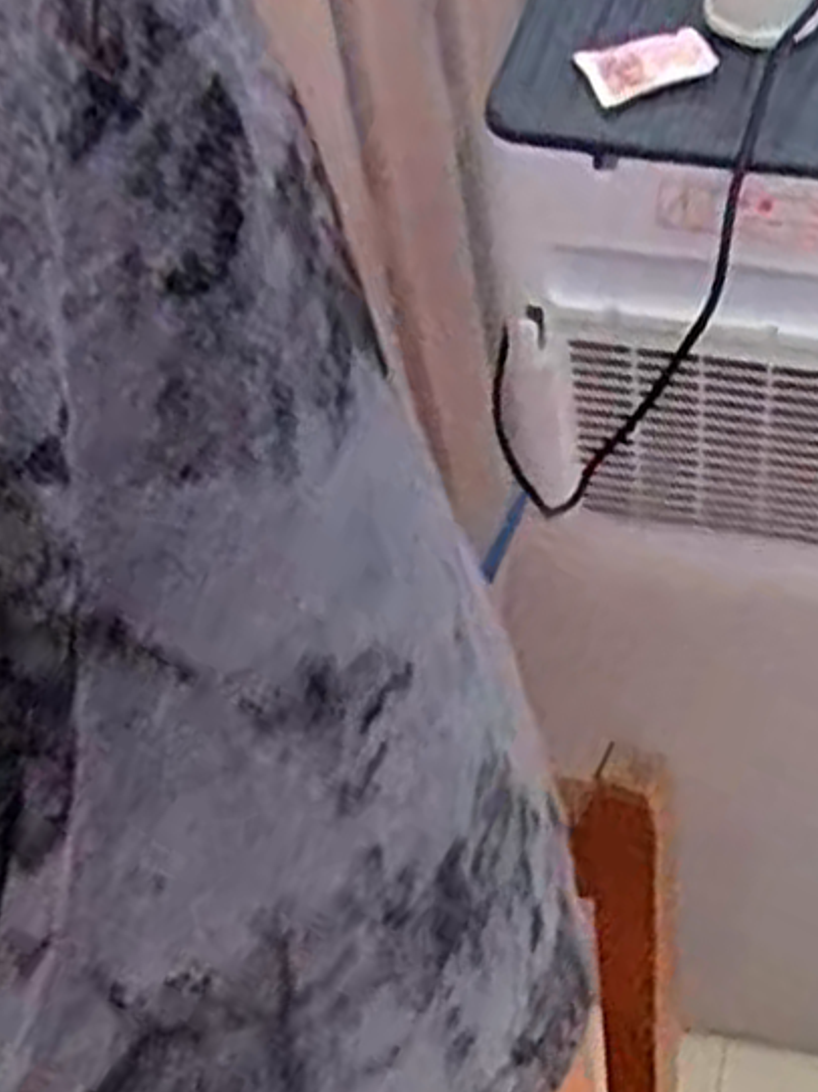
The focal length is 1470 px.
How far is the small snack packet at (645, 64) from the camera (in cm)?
87.8
